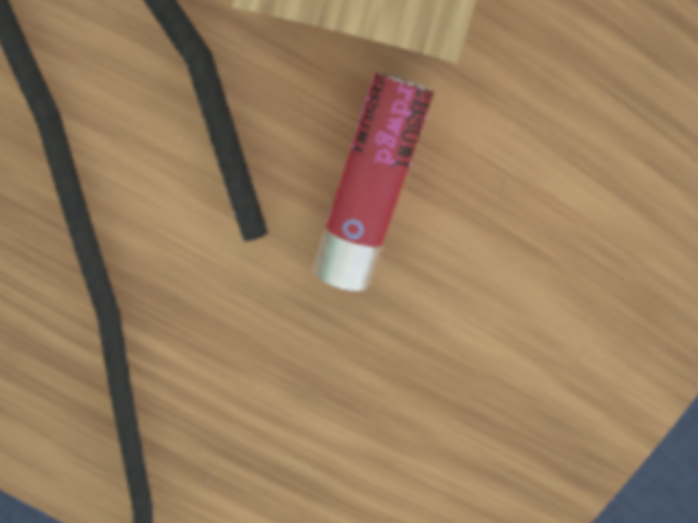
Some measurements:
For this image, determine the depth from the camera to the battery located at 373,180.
Looks like 16.2 centimetres.
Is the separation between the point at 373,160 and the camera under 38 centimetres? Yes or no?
Yes
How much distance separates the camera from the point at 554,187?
Close to 17.7 centimetres.
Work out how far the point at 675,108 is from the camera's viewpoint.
It's roughly 17.0 centimetres from the lens.
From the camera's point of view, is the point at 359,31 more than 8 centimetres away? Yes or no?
Yes
